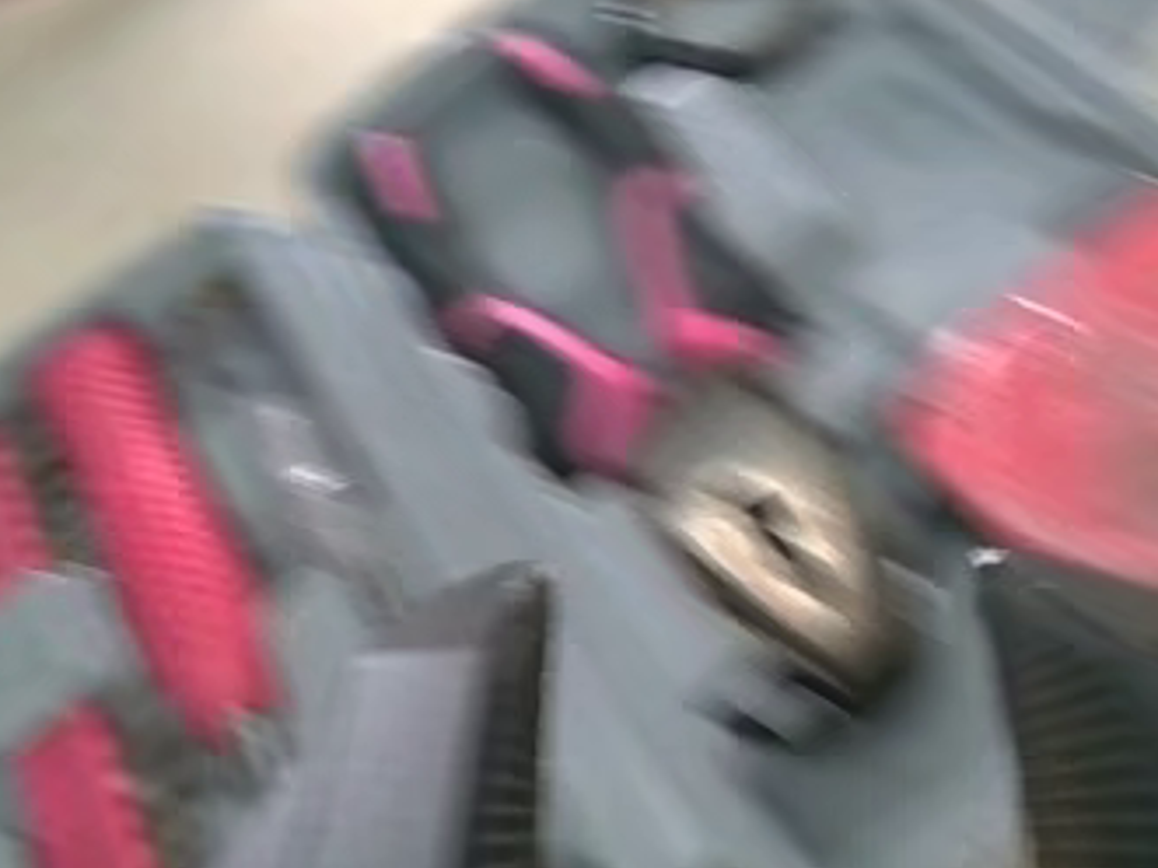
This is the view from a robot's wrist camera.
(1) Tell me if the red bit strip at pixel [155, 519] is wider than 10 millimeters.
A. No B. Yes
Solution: B
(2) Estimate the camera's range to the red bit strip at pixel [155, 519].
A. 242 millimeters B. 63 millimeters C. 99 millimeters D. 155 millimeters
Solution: A
